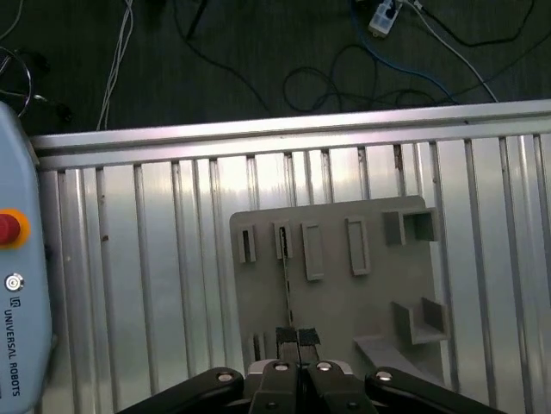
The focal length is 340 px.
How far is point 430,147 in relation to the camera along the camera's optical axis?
0.375m

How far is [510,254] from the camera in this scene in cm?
36.9

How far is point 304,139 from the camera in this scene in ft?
1.198

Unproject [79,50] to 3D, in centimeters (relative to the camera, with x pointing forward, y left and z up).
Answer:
(121.1, 70.4, 57.8)

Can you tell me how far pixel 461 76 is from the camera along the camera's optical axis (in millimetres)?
1241

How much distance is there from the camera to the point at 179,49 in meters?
1.216

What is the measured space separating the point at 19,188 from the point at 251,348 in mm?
264

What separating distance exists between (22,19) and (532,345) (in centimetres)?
167.7

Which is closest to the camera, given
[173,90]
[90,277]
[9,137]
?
[9,137]

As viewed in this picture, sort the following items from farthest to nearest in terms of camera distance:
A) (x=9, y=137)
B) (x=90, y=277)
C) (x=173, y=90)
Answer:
(x=173, y=90) > (x=90, y=277) > (x=9, y=137)

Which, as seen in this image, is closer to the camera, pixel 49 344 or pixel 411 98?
pixel 49 344

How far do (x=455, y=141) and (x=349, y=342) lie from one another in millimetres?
245

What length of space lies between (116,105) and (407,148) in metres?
1.136

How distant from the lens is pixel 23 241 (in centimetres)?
30.9

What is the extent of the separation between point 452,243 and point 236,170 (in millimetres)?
246

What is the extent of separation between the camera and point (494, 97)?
1.237 metres

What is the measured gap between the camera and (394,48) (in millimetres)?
1236

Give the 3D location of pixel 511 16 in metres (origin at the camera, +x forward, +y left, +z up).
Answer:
(1.259, -0.883, 0.725)

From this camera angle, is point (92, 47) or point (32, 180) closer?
point (32, 180)

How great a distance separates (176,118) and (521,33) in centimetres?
131.6

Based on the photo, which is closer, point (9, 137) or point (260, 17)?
point (9, 137)

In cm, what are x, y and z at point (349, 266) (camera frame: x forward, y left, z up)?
(35.4, -7.7, -5.7)

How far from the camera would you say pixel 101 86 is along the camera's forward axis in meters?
1.206
